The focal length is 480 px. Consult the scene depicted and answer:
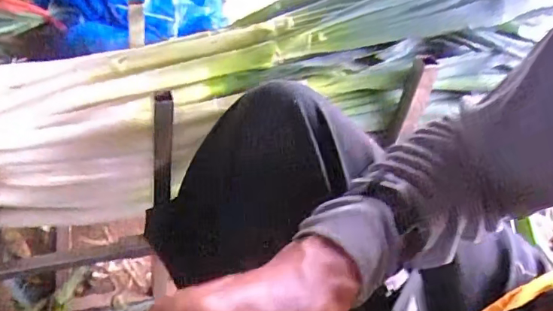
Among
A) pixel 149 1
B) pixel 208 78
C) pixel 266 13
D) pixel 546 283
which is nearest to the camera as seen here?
pixel 546 283

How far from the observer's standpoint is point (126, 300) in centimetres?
80.0

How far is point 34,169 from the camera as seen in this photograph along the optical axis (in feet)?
1.960

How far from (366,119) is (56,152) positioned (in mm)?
427

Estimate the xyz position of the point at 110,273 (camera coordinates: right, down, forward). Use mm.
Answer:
(-310, 219, 873)

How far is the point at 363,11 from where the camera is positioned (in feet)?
2.269

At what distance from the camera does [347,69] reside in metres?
0.665

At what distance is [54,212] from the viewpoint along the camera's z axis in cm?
66.3

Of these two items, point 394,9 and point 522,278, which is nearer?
point 522,278

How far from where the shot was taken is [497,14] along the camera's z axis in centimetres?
70.3

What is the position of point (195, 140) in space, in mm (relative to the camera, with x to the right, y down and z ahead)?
(-113, -21, 651)

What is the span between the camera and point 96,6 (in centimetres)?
120.6

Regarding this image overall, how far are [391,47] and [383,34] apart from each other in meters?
0.021

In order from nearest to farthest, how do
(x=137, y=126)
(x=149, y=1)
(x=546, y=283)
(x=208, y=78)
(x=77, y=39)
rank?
(x=546, y=283) → (x=137, y=126) → (x=208, y=78) → (x=77, y=39) → (x=149, y=1)

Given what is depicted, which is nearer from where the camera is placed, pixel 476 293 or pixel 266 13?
pixel 476 293

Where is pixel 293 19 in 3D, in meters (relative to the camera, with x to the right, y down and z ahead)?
(0.023, -0.208, 0.728)

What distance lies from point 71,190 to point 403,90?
490 mm

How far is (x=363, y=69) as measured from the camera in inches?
26.50

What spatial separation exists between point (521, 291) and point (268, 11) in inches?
20.63

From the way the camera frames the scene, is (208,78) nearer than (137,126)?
No

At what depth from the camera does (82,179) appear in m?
0.638

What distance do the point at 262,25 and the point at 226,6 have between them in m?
1.422

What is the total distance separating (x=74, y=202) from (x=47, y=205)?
0.037m
